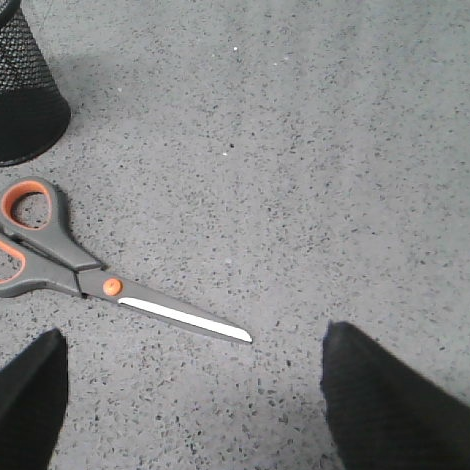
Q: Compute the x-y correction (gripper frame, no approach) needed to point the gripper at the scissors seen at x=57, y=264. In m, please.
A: left by 0.080 meters and down by 0.046 meters
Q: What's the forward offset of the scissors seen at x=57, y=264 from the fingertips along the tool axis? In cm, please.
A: 15.9 centimeters
